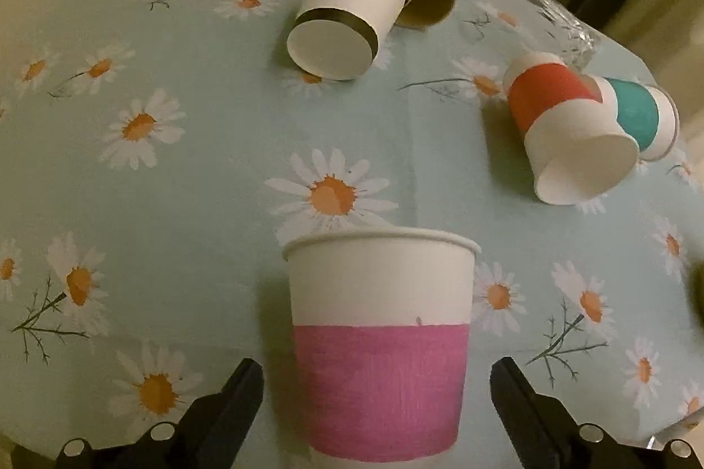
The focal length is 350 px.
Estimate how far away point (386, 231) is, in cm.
10.0
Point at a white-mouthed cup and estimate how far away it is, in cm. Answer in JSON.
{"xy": [378, 298], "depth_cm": 10.1}
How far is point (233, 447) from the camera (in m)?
0.084
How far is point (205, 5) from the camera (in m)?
0.200
